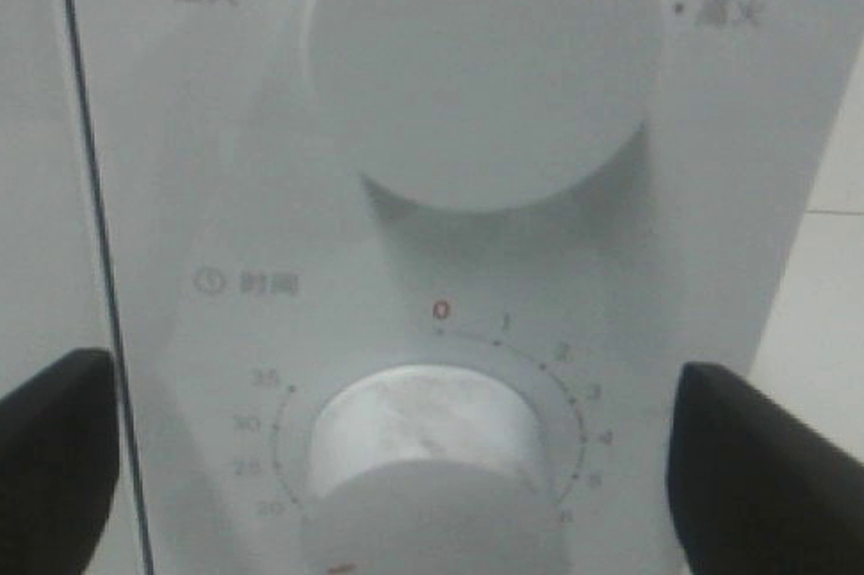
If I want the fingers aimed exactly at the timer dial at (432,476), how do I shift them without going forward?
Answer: Right by 0.3 cm / down by 0.7 cm
